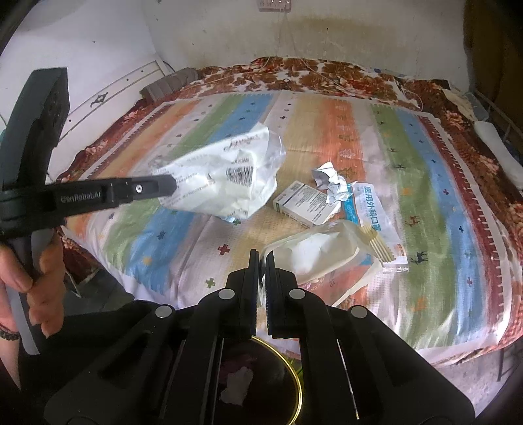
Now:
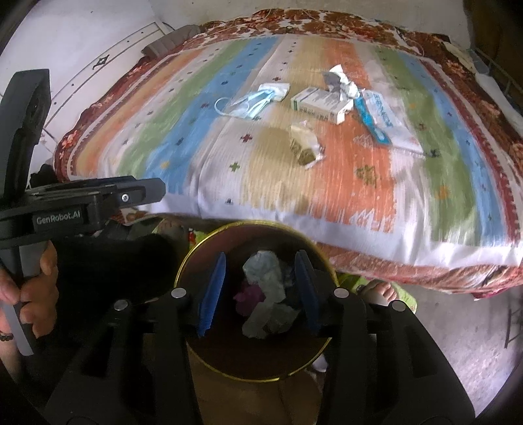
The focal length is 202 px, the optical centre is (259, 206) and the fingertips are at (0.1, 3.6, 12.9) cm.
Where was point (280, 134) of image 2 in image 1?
[258, 248]
